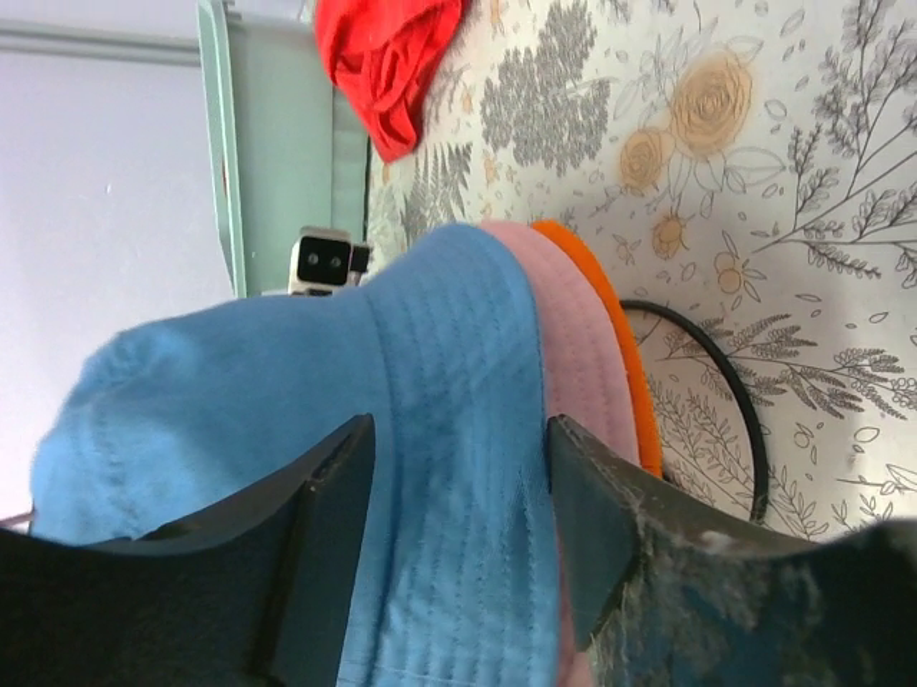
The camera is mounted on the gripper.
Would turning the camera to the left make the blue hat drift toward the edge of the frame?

No.

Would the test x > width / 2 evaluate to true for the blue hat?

No.

